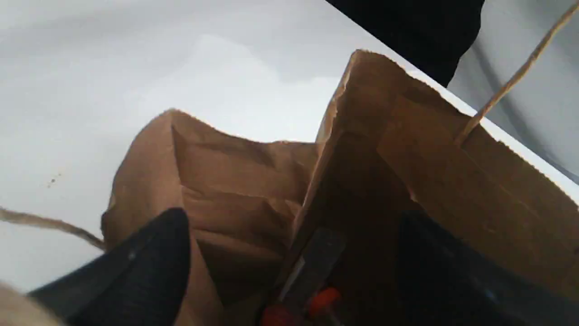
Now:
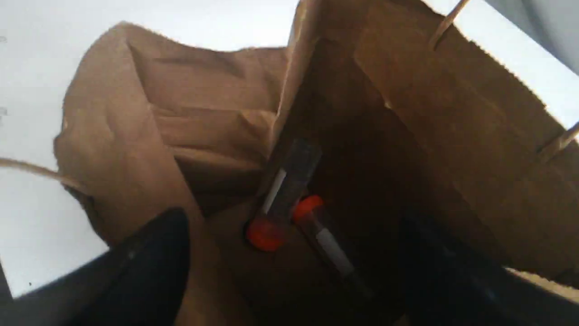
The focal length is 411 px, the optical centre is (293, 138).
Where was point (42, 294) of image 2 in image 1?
on the gripper
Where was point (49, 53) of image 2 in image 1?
[8, 159]
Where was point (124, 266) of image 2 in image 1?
on the gripper
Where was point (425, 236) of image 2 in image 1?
on the gripper
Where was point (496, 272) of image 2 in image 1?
on the gripper
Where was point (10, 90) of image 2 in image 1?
out of view
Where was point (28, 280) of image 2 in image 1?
out of view
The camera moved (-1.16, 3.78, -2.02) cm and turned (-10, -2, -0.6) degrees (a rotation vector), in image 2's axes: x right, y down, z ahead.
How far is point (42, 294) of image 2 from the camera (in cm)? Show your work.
Match in image 1: it moves with the camera, so can't triangulate
Depth ≈ 7.0 cm
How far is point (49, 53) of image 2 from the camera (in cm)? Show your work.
Match in image 1: (8, 159)
Lens distortion: small
Without the rotation = (8, 159) rotated by (10, 2, 0.6) degrees = (27, 84)
Shift in y = 84 - 53 = 31 px
Pixels from centre = 84 - 138 = -54 px
Depth = (focal length · move down - pixels from centre · move ahead) / shift = (411 · 3.78 - (-54) · (-2.02)) / 31 = (1553.58 - 109.08) / 31 = 1444.5 / 31 = 46.6 cm
